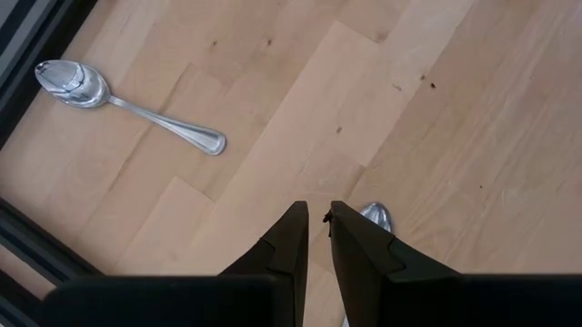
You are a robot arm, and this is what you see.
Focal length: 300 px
Prompt: Turned upside down, would this picture show the slim silver handle seen at column 203, row 136 on the gripper's left?
Response: no

Prompt: Tap the spoon seen at column 71, row 81 on its right side, camera view. Does the spoon seen at column 71, row 81 end up farther or closer, relative to the slim silver handle seen at column 203, row 136?
Response: farther

